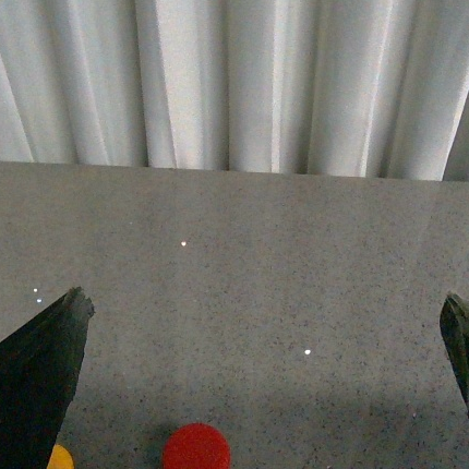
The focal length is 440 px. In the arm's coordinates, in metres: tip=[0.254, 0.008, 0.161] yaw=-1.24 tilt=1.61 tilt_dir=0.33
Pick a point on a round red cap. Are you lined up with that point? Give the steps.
Round red cap: at (197, 447)
Going straight down, the gripper lands: below the image
Gap right in the image: about -0.018 m
Gap up in the image: about 0.072 m
Image right, in the arm's axes = (cos(yaw), sin(yaw)) = (cos(-1.24), sin(-1.24)) = (0.325, -0.946)
Image up, in the arm's axes = (-sin(yaw), cos(yaw)) = (0.946, 0.325)
Move = gap right * image right + gap up * image up = -0.018 * (0.325, -0.946) + 0.072 * (0.946, 0.325) = (0.062, 0.040) m
Target = tip + move = (0.254, 0.008) + (0.062, 0.040) = (0.316, 0.048) m
Length of the move = sqrt(0.062^2 + 0.040^2) = 0.074 m
Lined up (within 0.02 m)? 0.074 >= 0.02, so no
